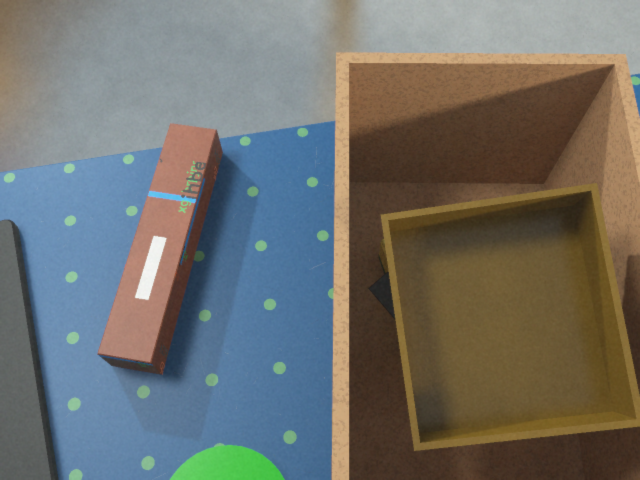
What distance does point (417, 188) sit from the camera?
608mm

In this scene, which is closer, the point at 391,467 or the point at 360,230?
the point at 391,467

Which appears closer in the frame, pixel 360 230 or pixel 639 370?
pixel 639 370

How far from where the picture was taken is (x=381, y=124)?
1.729ft

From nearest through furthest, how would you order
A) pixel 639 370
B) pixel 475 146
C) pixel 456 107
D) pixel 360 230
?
1. pixel 639 370
2. pixel 456 107
3. pixel 475 146
4. pixel 360 230

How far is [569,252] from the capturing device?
421 millimetres

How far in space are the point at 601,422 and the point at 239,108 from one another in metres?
1.329

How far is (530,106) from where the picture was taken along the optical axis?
502 mm

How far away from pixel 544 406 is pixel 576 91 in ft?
0.750

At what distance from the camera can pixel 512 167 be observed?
583mm

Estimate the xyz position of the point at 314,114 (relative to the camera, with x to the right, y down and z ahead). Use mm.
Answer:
(-13, -296, 1571)

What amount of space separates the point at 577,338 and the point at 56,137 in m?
1.412

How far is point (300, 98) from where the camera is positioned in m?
1.591

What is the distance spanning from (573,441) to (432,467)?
112 millimetres

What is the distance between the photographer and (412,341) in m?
0.425

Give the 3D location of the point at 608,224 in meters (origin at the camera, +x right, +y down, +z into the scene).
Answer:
(0.201, -0.011, 0.464)

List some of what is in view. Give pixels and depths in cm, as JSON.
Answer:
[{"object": "box", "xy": [162, 251], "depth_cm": 54.6}]

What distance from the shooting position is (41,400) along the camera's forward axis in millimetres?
525
